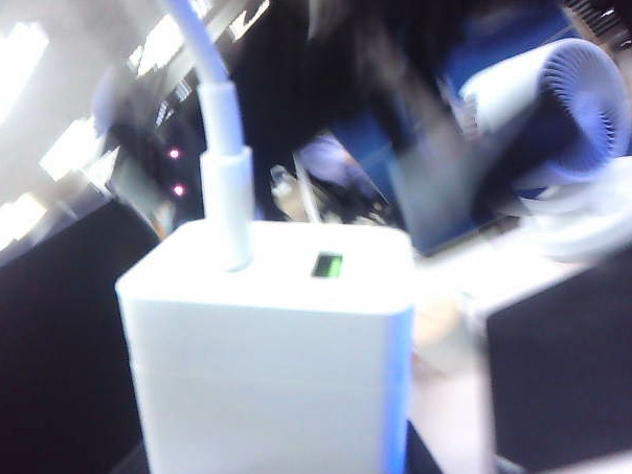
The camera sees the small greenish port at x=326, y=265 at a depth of eight centimetres.
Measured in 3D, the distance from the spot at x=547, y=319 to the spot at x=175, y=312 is sixty-seven centimetres.
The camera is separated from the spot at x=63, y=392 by thirty-nine centimetres.
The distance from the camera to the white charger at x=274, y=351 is seven centimetres.
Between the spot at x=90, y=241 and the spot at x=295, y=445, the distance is forty-six centimetres.
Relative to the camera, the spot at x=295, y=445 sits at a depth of seven centimetres.
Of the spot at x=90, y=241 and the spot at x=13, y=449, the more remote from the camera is the spot at x=90, y=241.
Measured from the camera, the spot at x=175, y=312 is seven centimetres away.
